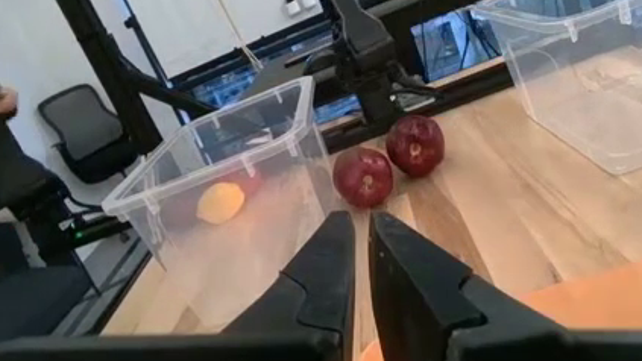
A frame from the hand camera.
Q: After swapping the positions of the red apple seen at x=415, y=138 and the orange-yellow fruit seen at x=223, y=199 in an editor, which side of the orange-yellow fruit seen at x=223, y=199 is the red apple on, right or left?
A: left
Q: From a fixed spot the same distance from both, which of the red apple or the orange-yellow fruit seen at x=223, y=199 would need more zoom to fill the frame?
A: the orange-yellow fruit
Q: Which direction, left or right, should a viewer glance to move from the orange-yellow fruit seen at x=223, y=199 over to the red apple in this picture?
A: right
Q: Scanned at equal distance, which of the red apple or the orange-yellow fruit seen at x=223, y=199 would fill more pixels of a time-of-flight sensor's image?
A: the red apple
